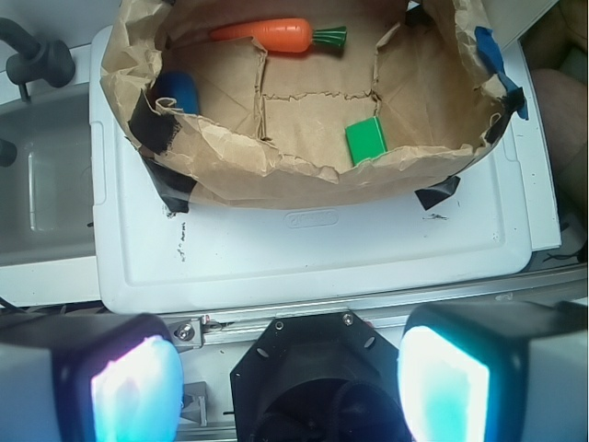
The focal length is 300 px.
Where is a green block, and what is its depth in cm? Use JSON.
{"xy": [368, 141], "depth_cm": 26.1}
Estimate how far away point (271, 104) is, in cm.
28.5
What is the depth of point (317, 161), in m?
0.280
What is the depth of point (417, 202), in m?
0.274
